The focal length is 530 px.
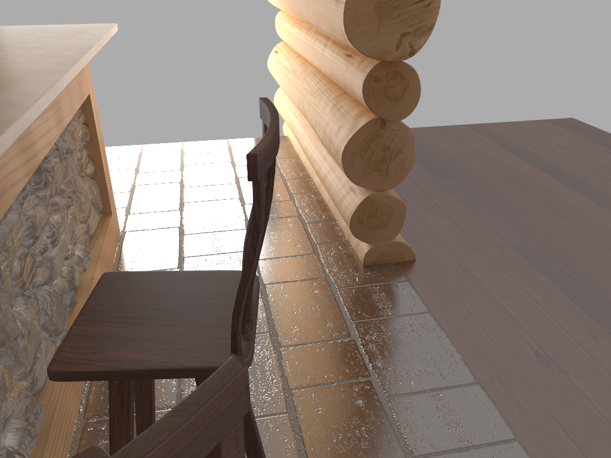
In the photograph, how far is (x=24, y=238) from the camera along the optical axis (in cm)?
191

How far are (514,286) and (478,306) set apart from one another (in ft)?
1.02

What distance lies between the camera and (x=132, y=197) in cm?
401

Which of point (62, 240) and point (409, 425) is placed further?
point (62, 240)

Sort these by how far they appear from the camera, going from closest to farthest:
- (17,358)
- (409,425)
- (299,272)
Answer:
(17,358), (409,425), (299,272)

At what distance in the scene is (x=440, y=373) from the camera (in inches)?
90.6

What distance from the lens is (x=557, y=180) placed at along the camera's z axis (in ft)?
14.1

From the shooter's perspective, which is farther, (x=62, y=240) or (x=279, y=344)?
(x=279, y=344)

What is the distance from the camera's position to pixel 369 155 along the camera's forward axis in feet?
9.18

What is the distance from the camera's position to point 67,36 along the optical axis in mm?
2686

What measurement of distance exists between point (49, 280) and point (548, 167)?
4027 mm

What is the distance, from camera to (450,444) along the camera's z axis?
196 cm

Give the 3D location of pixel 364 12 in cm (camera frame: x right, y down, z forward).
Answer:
(27, -97, 237)

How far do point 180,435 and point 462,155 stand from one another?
4787 millimetres

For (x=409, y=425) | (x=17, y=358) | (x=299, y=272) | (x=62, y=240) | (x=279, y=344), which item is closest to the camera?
(x=17, y=358)

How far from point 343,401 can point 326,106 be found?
180 cm

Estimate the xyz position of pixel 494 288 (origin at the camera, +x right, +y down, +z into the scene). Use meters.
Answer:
(1.03, 0.32, 2.89)

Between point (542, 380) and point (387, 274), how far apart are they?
102 centimetres

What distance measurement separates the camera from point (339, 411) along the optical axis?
6.91ft

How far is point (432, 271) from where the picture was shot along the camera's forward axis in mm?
3050

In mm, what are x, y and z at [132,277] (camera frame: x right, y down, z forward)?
(-459, 128, 1406)

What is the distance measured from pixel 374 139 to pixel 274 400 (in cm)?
140

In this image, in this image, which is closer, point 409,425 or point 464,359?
point 409,425
